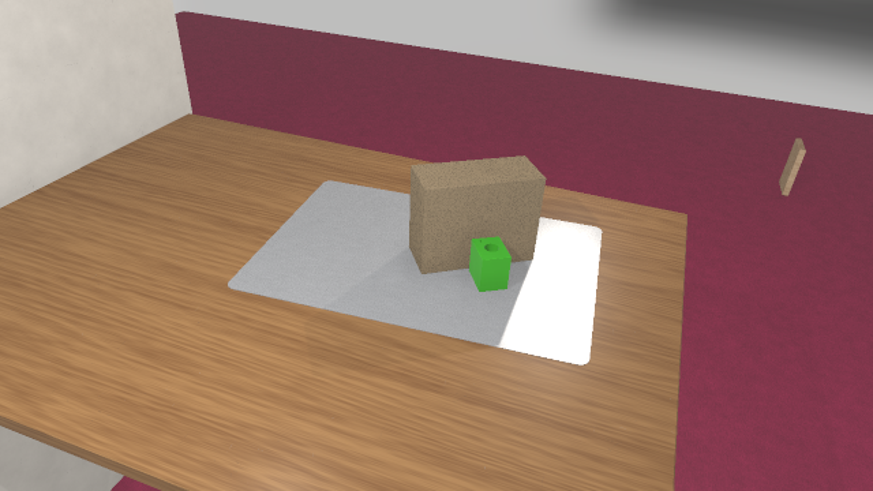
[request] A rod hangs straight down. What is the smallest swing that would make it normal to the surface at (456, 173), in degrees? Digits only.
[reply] 0
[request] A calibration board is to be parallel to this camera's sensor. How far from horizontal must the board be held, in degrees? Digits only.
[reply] 57
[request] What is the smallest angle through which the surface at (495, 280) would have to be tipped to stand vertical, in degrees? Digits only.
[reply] 0
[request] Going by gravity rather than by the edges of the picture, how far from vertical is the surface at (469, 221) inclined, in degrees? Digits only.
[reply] 0
